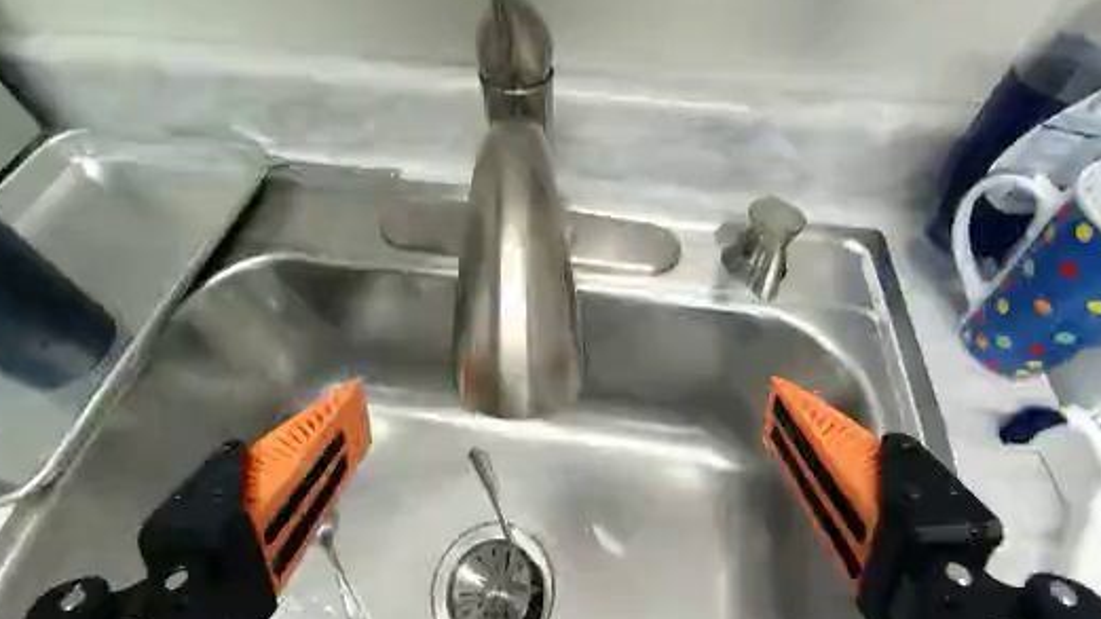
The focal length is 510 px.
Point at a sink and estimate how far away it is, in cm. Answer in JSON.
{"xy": [692, 596], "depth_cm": 46.7}
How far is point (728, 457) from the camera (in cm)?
51.7
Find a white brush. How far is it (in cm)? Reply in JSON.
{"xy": [1093, 491], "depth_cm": 28.6}
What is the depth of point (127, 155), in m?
0.493
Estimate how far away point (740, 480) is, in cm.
50.9
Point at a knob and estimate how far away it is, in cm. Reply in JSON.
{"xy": [768, 248], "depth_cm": 39.0}
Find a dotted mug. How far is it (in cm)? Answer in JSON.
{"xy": [1080, 279], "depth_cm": 28.4}
